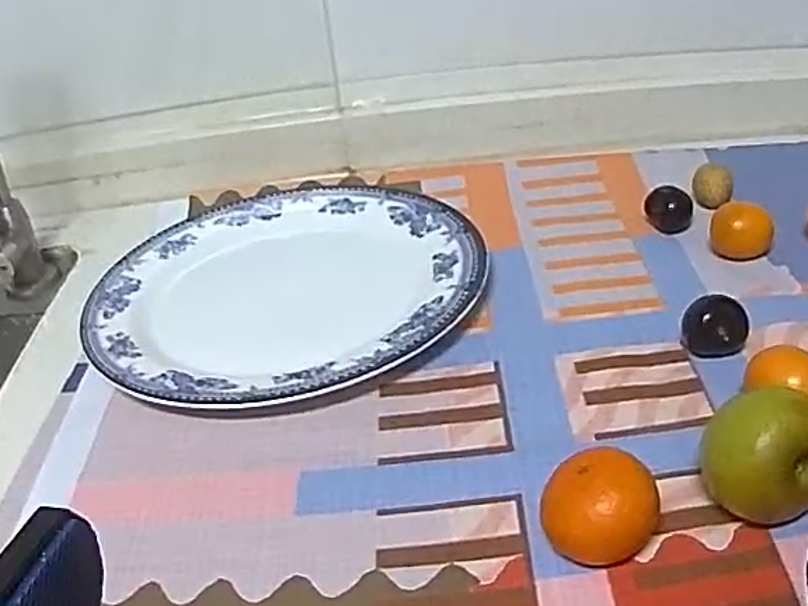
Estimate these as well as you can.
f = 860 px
Keeping the blue-rimmed white plate at (281, 296) where it is, which way must the green apple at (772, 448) be moved to reach it, right or left?
1: right
2: left

2

Is the orange at (601, 498) less than 2 centimeters in width?
1: No
2: Yes

1

To reach the orange at (601, 498), which way would the green apple need to slide across the image, right or left?
1: right
2: left

2

